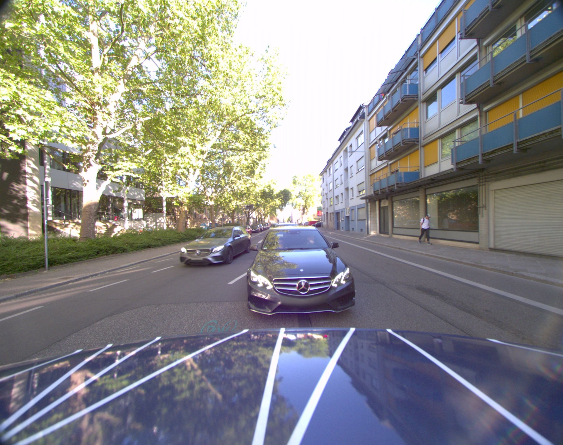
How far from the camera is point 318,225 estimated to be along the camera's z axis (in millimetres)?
57946

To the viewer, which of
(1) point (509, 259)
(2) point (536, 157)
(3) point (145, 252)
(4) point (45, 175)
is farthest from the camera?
(4) point (45, 175)

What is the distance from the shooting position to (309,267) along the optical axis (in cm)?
362

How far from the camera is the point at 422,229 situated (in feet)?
39.6

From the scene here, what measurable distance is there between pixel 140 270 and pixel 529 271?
1335 cm

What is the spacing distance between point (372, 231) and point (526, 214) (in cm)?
1340

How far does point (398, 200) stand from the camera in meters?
15.7

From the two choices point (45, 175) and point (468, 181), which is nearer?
point (468, 181)

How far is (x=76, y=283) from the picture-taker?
668cm

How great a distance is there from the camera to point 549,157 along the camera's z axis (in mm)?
6685

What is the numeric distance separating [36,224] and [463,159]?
24.7 metres

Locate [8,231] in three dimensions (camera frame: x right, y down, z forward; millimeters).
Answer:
(-16459, 549, 12645)

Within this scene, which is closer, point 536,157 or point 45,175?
point 536,157

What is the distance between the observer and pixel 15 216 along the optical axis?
13.0 metres

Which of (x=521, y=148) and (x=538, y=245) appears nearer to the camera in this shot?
(x=521, y=148)

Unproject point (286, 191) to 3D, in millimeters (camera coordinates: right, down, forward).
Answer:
(1422, -7643, 51666)

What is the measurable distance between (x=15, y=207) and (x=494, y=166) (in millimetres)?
25307

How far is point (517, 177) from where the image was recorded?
7695 mm

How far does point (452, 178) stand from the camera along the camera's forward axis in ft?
33.4

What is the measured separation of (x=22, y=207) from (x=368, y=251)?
21646mm

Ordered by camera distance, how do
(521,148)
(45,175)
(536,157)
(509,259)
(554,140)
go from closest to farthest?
1. (554,140)
2. (521,148)
3. (536,157)
4. (509,259)
5. (45,175)

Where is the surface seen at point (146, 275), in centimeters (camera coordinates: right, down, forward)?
(-485, 191, 746)

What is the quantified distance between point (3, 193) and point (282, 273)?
753 inches
